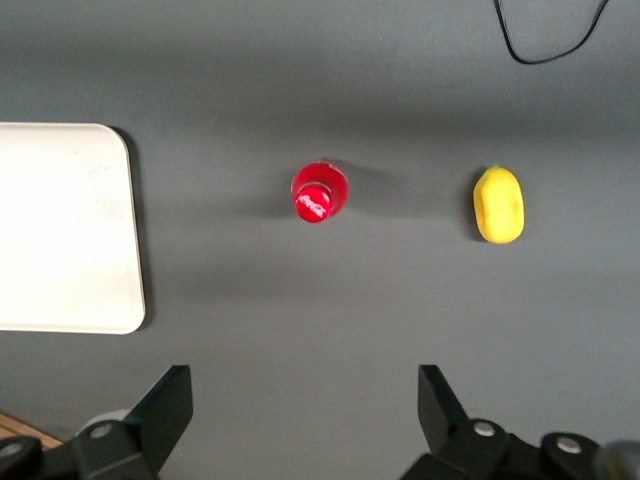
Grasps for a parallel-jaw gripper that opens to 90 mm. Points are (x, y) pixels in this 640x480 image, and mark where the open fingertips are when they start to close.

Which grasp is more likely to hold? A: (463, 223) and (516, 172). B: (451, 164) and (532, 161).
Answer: A

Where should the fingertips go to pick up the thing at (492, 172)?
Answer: [[452, 208], [532, 201]]

